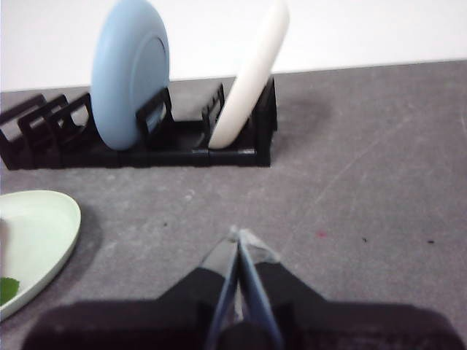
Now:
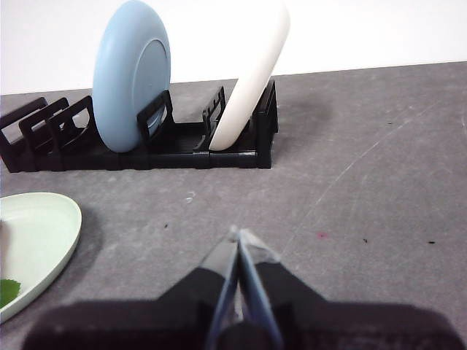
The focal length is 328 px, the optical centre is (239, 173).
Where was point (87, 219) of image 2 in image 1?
[86, 218]
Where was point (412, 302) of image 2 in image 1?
[411, 301]
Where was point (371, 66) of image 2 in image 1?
[371, 64]
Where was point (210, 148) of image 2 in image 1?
[209, 146]
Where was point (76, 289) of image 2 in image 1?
[76, 287]
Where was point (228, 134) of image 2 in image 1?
[228, 132]
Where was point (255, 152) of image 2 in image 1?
[254, 151]
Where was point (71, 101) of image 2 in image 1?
[70, 99]
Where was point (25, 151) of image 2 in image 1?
[23, 149]
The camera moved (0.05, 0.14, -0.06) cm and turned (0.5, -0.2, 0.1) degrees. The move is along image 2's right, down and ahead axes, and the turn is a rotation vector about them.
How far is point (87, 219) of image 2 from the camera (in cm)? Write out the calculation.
In image 1: (86, 218)
Lens distortion: small
Corrected for the turn = (86, 218) rotated by (-0.5, 0.2, -0.1) degrees = (87, 221)
Parallax in y = 221 − 219 = 2 px, too small to triangulate
Estimated depth ≈ 38.2 cm
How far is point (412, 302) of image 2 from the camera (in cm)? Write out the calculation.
In image 1: (411, 301)
Lens distortion: small
Corrected for the turn = (411, 301) rotated by (-0.5, 0.2, -0.1) degrees = (413, 304)
Parallax in y = 304 − 302 = 2 px, too small to triangulate
Estimated depth ≈ 24.1 cm
